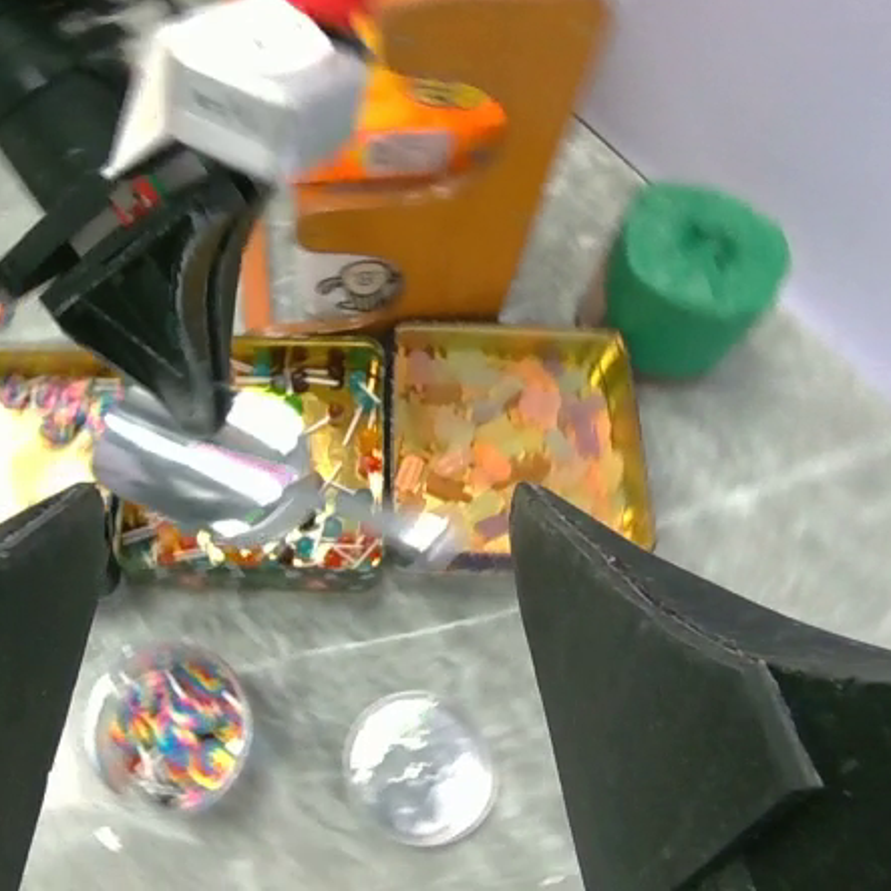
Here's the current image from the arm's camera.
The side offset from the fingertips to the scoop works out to 0.029 meters left.
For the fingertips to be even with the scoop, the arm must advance 0.087 meters.
